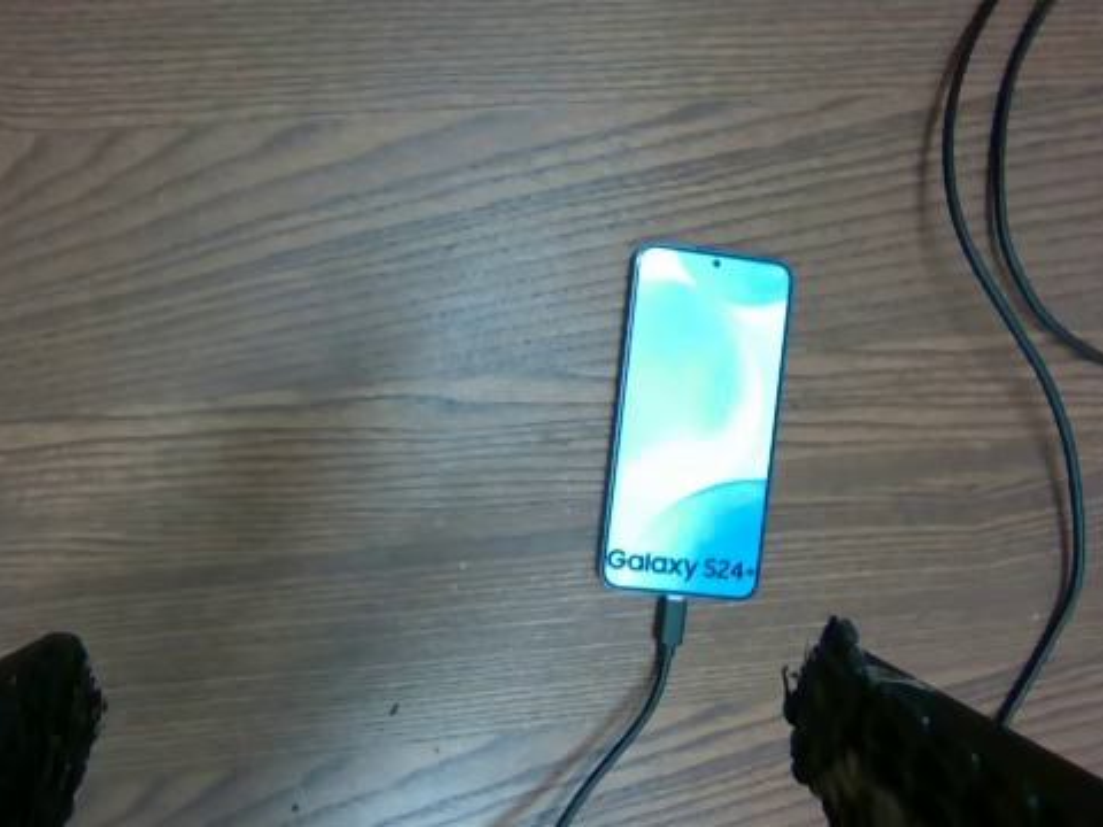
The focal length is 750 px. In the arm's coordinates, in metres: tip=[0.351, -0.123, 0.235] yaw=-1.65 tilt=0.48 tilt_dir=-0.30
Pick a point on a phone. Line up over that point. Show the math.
Phone: at (711, 297)
Where the gripper would land: (396, 497)
Offset right in the picture ≈ 0.141 m
Offset up in the picture ≈ 0.092 m
Picture right, in the arm's axes = (cos(yaw), sin(yaw)) = (cos(-1.65), sin(-1.65)) = (-0.079, -0.997)
Picture up, in the arm's axes = (-sin(yaw), cos(yaw)) = (0.997, -0.079)
Move = offset right × picture right + offset up × picture up = 0.141 × (-0.079, -0.997) + 0.092 × (0.997, -0.079) = (0.081, -0.148) m
Goal = tip + move = (0.351, -0.123) + (0.081, -0.148) = (0.432, -0.271) m
Length of the move = √(0.081² + (-0.148)²) = 0.169 m
Lined up to begin with (within 0.02 m)? 0.169 ≥ 0.02, so no
